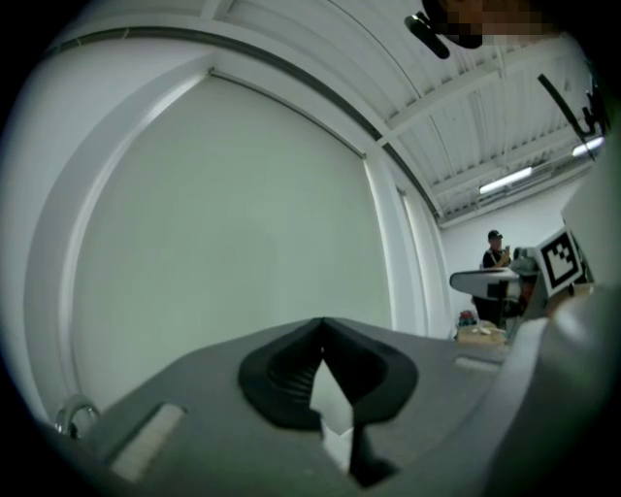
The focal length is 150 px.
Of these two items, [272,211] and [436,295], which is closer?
[272,211]

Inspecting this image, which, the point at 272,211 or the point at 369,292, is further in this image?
the point at 369,292

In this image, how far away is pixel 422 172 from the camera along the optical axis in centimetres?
228.1

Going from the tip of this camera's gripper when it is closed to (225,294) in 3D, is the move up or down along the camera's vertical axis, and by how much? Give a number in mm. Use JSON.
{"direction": "down", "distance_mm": 113}

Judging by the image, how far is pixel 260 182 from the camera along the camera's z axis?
2.170 feet

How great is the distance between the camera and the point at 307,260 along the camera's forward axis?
0.695m

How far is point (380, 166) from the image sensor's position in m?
1.445

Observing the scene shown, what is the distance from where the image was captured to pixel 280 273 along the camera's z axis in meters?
0.595

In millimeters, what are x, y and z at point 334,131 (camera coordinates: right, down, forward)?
(227, -1255, 1356)

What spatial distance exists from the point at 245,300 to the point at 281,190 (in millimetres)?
550

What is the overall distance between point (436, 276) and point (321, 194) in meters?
2.177

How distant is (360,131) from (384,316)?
1877mm

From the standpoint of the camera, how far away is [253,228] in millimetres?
577

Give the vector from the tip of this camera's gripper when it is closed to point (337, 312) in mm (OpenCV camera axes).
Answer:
(114, 288, 601)

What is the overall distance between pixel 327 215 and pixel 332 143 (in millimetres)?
952

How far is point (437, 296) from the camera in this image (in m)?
1.739

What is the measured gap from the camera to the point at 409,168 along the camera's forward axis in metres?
1.976

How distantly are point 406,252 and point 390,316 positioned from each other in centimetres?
53.0

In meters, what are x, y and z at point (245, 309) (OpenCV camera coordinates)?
(-0.242, 0.224, 0.467)

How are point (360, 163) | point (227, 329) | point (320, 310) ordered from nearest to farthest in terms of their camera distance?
point (227, 329), point (320, 310), point (360, 163)

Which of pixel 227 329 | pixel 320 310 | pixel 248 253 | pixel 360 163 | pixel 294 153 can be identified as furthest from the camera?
pixel 360 163

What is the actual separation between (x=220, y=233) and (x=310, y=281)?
43.5 cm

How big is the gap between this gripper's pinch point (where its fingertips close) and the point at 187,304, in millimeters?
493

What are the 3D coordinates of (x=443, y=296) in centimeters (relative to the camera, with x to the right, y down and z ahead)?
(253.3, 98.5, 220.3)

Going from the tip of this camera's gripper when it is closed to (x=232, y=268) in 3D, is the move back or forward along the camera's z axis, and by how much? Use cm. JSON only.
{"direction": "forward", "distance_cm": 37.3}

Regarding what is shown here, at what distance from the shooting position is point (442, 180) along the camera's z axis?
238.8 cm

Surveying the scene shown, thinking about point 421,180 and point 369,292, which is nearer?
point 369,292
